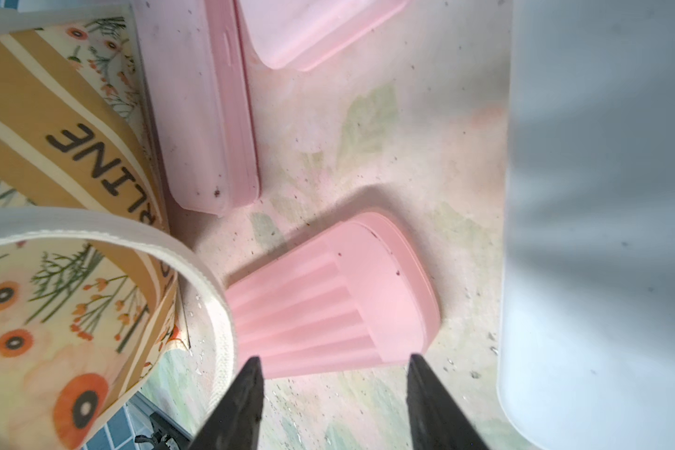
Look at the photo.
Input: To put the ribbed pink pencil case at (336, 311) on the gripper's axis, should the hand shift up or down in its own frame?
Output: Down
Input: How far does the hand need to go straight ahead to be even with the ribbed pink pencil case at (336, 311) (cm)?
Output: 7.1 cm
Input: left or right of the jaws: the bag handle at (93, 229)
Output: Left
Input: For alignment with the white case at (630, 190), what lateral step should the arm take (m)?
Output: Right by 0.082 m
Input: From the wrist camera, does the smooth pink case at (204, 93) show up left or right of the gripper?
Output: Left
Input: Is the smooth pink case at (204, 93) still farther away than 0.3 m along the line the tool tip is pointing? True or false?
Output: False
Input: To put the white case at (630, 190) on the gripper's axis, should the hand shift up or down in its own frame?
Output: Up
